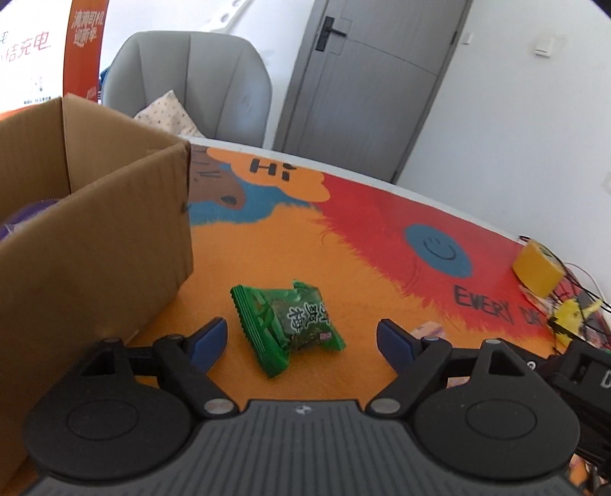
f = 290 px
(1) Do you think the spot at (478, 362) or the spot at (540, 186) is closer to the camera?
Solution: The spot at (478, 362).
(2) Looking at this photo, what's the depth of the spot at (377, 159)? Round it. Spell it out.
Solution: One hundred seventy-nine centimetres.
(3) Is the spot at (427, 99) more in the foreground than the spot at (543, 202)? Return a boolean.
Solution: False
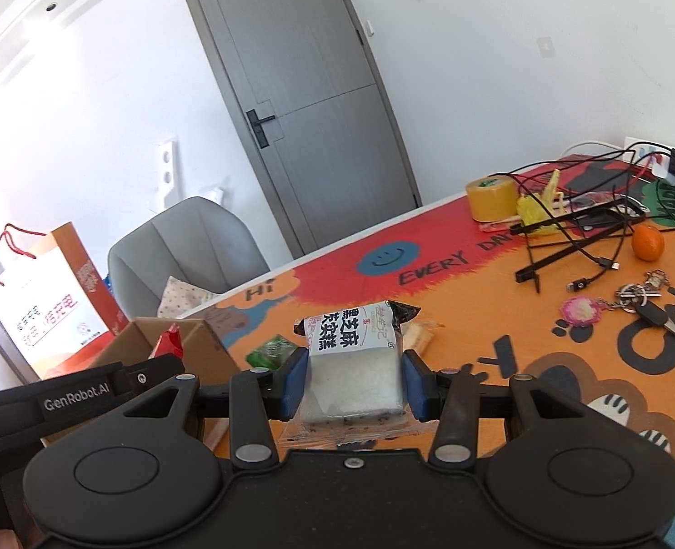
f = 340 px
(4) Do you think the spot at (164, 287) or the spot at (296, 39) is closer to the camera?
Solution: The spot at (164, 287).
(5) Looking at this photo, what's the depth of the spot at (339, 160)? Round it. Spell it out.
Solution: One hundred ninety-two centimetres.
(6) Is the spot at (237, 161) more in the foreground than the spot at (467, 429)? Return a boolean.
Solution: False
